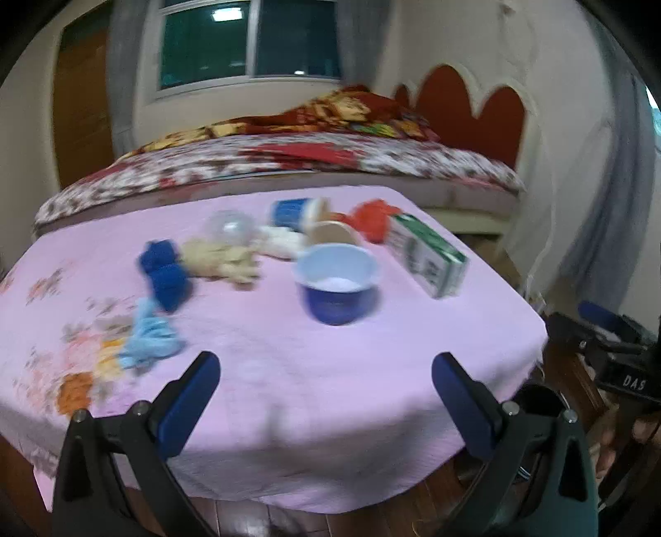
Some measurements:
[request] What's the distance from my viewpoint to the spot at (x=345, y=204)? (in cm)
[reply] It's about 51.4 centimeters away.
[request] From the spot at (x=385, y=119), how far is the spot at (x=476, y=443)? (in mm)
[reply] Best guess: 1575 millimeters.
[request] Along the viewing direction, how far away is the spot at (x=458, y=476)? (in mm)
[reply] Around 420 millimeters.
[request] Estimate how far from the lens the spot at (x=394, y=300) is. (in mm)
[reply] It's roughly 282 millimeters from the lens.
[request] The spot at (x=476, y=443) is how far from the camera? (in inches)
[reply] Around 2.5 inches.
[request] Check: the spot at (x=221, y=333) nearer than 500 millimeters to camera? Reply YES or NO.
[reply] YES.
